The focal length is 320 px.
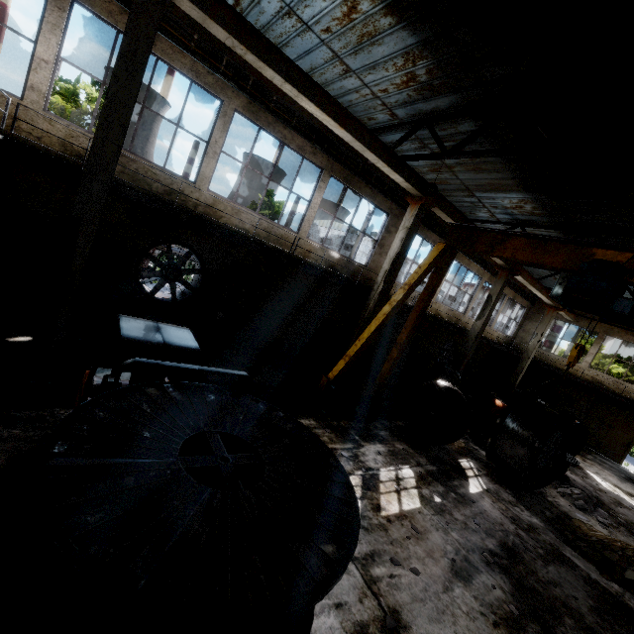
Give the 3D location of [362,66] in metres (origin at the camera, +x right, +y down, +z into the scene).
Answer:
(1.24, -6.85, 8.69)

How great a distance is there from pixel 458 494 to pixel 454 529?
169 cm

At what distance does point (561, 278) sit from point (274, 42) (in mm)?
10047

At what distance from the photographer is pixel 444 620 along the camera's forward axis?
4730 millimetres

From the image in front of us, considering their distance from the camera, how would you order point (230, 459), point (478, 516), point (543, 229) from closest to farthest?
point (230, 459) → point (478, 516) → point (543, 229)

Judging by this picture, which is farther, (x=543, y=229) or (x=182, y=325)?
(x=543, y=229)

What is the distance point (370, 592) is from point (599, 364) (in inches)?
1604

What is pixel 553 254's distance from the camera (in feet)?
26.6

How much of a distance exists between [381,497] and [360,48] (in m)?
10.9

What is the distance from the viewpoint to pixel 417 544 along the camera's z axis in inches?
238

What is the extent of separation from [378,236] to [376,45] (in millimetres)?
7759

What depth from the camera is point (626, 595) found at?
7.16 metres

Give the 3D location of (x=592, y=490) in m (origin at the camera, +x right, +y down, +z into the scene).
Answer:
(11.52, 7.26, 13.24)

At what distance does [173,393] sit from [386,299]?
10048 mm

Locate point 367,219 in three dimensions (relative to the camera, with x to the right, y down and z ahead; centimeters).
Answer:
(312, -608, 1977)

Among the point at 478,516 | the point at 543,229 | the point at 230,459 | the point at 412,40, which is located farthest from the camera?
the point at 543,229

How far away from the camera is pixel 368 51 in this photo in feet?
26.4

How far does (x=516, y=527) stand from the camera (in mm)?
8055

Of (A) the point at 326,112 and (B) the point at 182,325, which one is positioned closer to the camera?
(A) the point at 326,112

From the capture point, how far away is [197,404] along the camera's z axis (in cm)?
277

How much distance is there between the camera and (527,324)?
26.0m

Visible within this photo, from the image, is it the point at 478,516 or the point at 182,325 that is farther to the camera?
the point at 182,325

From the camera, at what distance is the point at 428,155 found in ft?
30.6
